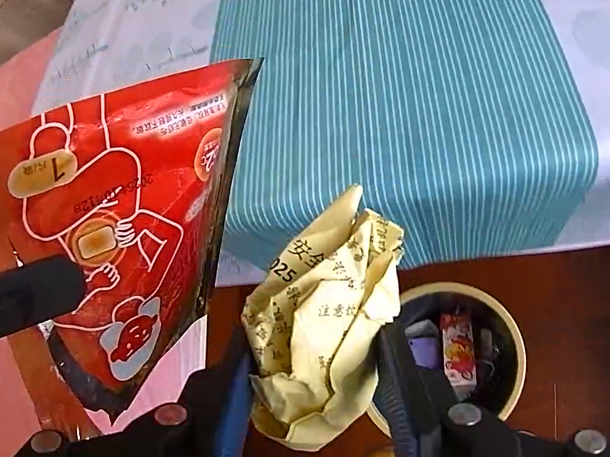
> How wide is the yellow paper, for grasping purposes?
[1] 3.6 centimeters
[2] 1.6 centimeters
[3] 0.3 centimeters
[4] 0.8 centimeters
[1]
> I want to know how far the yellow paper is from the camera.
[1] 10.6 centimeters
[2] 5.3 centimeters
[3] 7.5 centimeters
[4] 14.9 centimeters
[1]
